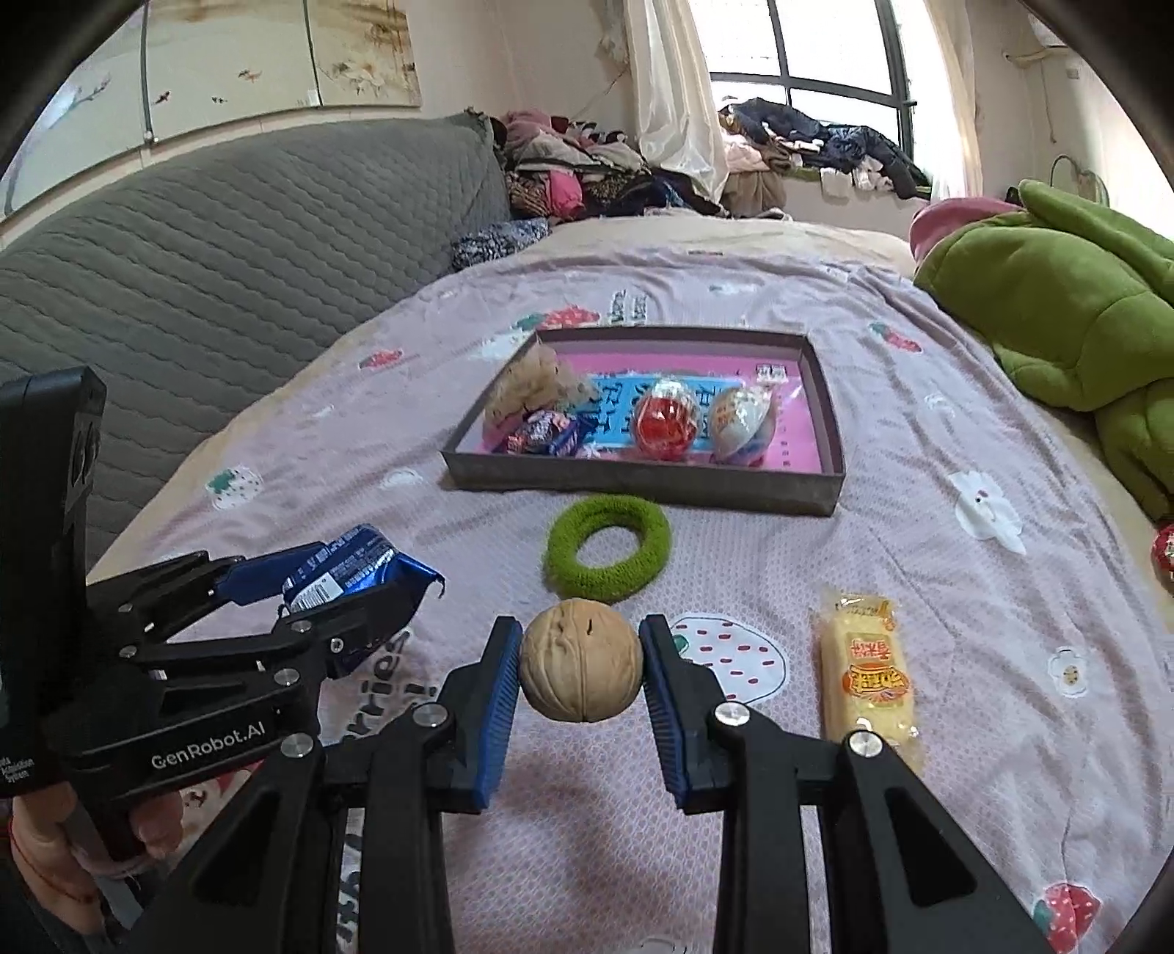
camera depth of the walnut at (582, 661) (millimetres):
101
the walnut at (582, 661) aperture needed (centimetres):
3.0
